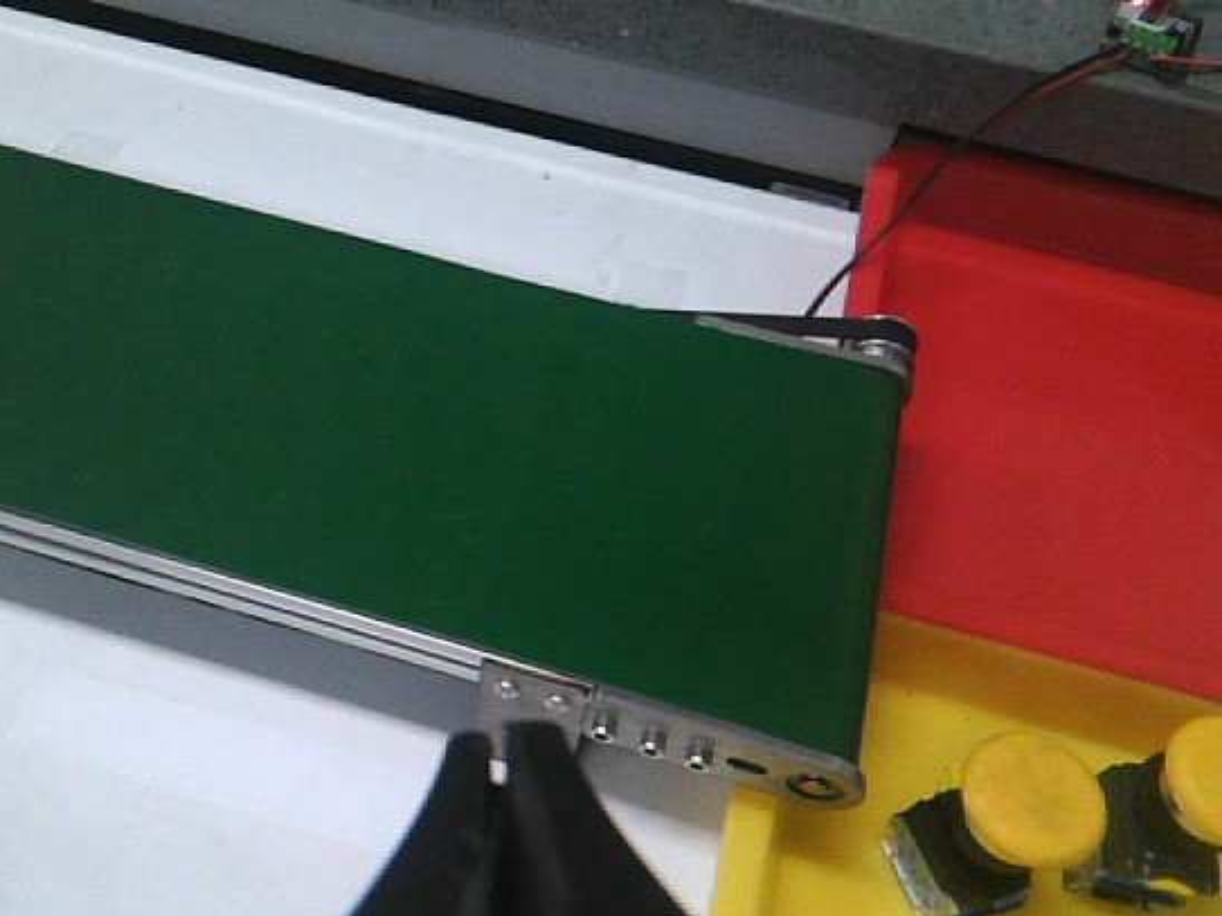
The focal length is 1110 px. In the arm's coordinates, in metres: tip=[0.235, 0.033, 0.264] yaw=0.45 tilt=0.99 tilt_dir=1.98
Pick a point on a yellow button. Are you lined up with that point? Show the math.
Yellow button: pixel (1034, 804)
Going straight down, the gripper lands: below the picture
Offset right in the picture ≈ 0.150 m
Offset up in the picture ≈ 0.072 m
Picture right, in the arm's axes = (cos(yaw), sin(yaw)) = (cos(0.45), sin(0.45)) = (0.900, 0.435)
Picture up, in the arm's axes = (-sin(yaw), cos(yaw)) = (-0.435, 0.900)
Move = offset right × picture right + offset up × picture up = 0.150 × (0.900, 0.435) + 0.072 × (-0.435, 0.900) = (0.104, 0.130) m
New position = tip + move = (0.235, 0.033) + (0.104, 0.130) = (0.339, 0.163) m
Distance to move = √(0.104² + 0.130²) = 0.166 m
Lined up (within 0.02 m)? 0.166 ≥ 0.02, so no
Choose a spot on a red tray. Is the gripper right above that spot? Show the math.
Red tray: pixel (1058, 471)
Going straight down, the gripper lands: below the picture
Offset right in the picture ≈ 0.238 m
Offset up in the picture ≈ 0.239 m
Picture right, in the arm's axes = (cos(yaw), sin(yaw)) = (cos(0.45), sin(0.45)) = (0.900, 0.435)
Picture up, in the arm's axes = (-sin(yaw), cos(yaw)) = (-0.435, 0.900)
Move = offset right × picture right + offset up × picture up = 0.238 × (0.900, 0.435) + 0.239 × (-0.435, 0.900) = (0.110, 0.319) m
New position = tip + move = (0.235, 0.033) + (0.110, 0.319) = (0.345, 0.352) m
Distance to move = √(0.110² + 0.319²) = 0.337 m
Lined up (within 0.02 m)? 0.337 ≥ 0.02, so no
